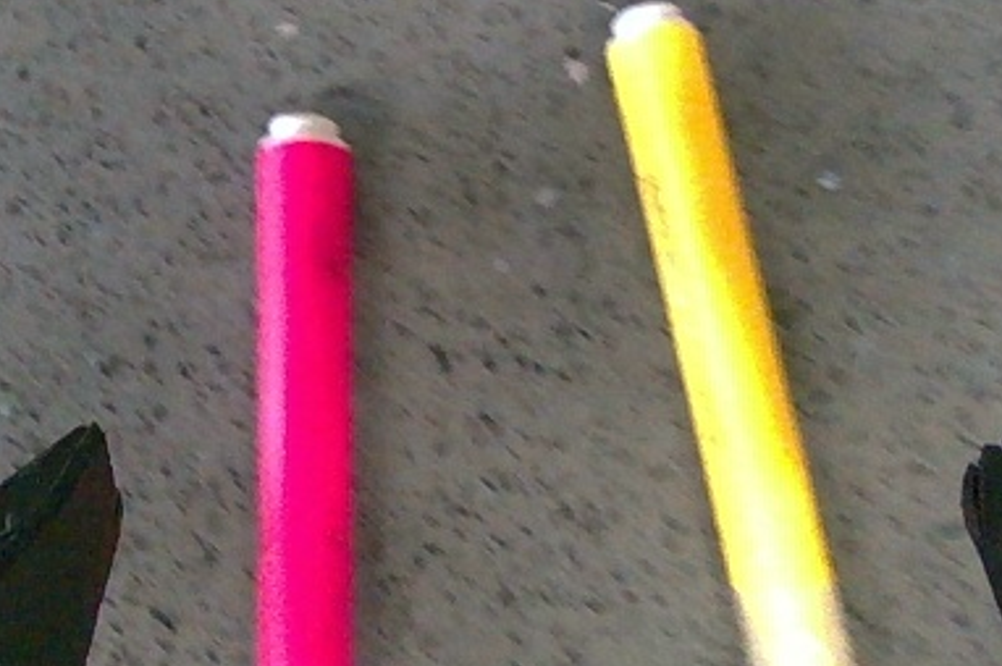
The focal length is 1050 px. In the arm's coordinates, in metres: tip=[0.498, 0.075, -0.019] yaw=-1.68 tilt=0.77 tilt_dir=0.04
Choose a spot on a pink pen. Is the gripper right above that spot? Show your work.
Pink pen: at (300, 156)
Going straight down, the gripper lands at: (548, 467)
Offset right in the picture ≈ -0.042 m
Offset up in the picture ≈ 0.051 m
Picture right, in the arm's axes = (cos(yaw), sin(yaw)) = (cos(-1.68), sin(-1.68)) = (-0.109, -0.994)
Picture up, in the arm's axes = (-sin(yaw), cos(yaw)) = (0.994, -0.109)
Move = offset right × picture right + offset up × picture up = -0.042 × (-0.109, -0.994) + 0.051 × (0.994, -0.109) = (0.055, 0.036) m
Target = tip + move = (0.498, 0.075) + (0.055, 0.036) = (0.553, 0.111) m
Length of the move = √(0.055² + 0.036²) = 0.066 m
Lined up (within 0.02 m)? 0.066 ≥ 0.02, so no
